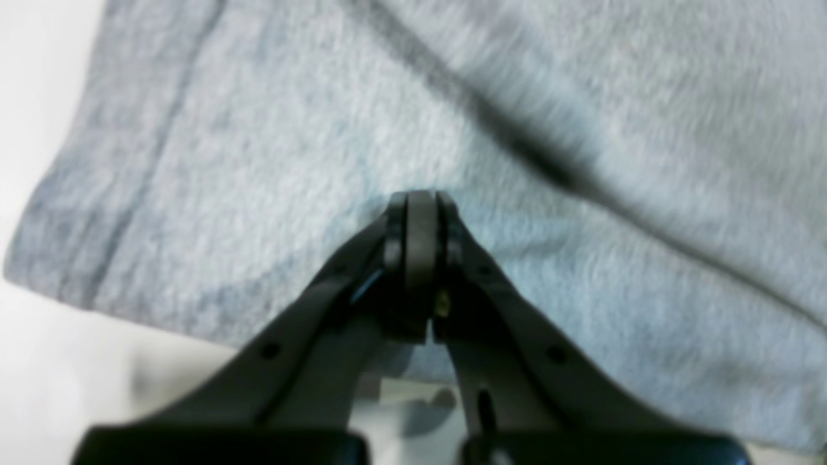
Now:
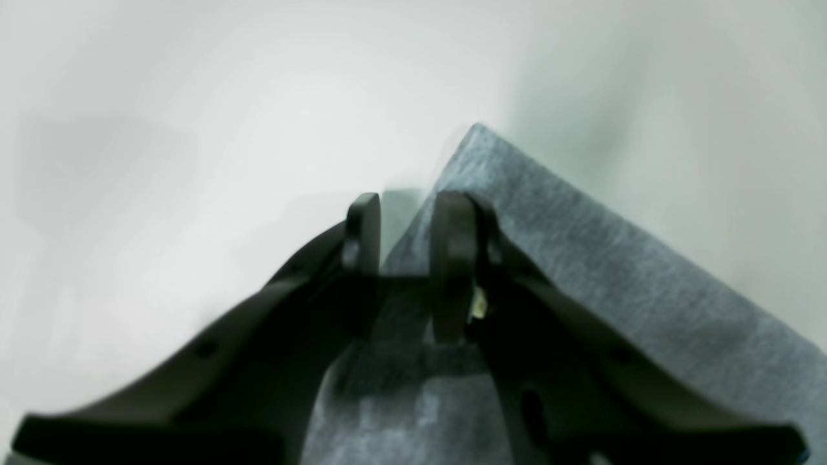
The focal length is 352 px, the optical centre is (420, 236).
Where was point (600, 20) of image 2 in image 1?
out of view
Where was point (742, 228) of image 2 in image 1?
out of view
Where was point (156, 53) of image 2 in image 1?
out of view
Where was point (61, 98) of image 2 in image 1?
out of view
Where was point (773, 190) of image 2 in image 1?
out of view
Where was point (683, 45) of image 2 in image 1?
out of view
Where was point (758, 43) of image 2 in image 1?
out of view
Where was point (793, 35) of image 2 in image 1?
out of view
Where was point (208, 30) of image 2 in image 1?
out of view
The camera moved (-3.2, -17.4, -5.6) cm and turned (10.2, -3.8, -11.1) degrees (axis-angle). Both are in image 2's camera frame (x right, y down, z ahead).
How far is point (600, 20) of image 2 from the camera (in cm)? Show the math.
Match in image 1: out of view, so can't triangulate
Depth by eye ≈ 14.4 cm
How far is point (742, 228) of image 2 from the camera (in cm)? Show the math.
Match in image 1: out of view, so can't triangulate
Depth by eye ≈ 16.1 cm
